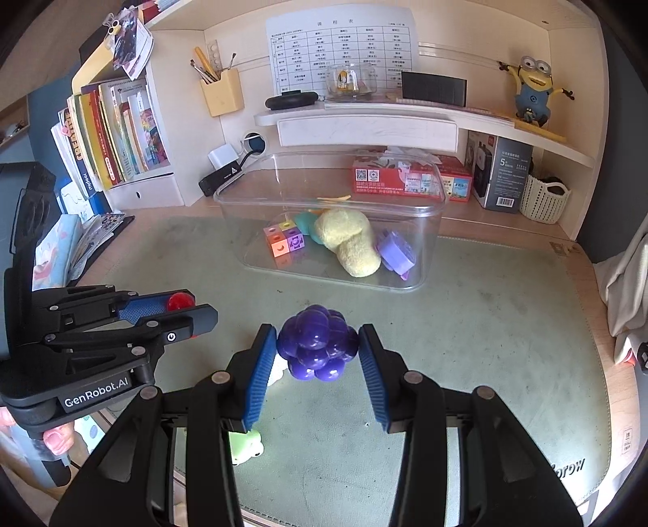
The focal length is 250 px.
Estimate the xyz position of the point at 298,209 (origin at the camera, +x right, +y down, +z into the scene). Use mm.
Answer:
(-16, -46, 209)

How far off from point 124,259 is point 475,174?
65.8cm

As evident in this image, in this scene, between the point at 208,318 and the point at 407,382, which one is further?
the point at 208,318

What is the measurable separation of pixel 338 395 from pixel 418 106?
12.75 inches

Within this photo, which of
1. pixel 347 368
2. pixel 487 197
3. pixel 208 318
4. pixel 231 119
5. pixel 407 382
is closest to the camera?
pixel 407 382

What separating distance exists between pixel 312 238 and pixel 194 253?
176mm

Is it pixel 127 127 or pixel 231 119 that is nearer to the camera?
pixel 127 127

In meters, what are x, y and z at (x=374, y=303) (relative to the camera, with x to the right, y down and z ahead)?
(0.056, 0.038, 0.236)

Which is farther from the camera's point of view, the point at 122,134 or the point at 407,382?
the point at 122,134

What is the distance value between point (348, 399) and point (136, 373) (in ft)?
0.480

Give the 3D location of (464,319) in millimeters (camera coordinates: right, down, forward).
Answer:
(141, 53, 205)

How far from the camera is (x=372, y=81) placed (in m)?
0.335

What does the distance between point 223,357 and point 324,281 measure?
0.426 ft

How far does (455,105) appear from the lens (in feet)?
0.782

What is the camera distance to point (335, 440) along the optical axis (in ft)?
0.471

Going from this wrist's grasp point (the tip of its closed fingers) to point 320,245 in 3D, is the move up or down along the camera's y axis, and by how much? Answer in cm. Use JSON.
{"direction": "up", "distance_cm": 5.9}

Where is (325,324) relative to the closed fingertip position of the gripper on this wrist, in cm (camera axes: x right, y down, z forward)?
(0.3, -1.0, -2.4)

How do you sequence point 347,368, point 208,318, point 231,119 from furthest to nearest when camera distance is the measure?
point 231,119, point 347,368, point 208,318

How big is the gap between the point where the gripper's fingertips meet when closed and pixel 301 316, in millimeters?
26

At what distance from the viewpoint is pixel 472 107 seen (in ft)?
0.807

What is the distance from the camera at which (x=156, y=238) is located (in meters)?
0.387

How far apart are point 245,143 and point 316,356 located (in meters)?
0.568

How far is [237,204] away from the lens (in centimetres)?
23.1

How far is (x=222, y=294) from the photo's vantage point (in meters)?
0.265

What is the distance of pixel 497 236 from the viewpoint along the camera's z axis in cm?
29.2

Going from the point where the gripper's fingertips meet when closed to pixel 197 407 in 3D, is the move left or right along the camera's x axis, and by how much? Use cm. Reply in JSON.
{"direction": "left", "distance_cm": 3.6}

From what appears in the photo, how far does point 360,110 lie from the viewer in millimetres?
271
